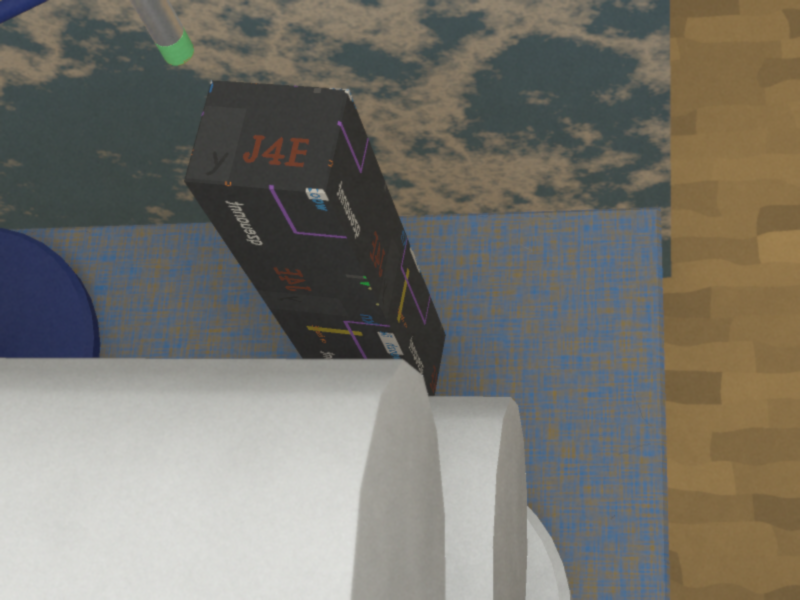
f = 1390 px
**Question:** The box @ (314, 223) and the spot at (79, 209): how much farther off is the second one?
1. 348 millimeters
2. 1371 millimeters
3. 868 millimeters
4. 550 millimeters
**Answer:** 3. 868 millimeters

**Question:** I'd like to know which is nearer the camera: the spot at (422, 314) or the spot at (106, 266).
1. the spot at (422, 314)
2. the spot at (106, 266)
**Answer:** 1. the spot at (422, 314)

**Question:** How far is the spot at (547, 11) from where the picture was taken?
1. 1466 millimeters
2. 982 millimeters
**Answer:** 2. 982 millimeters

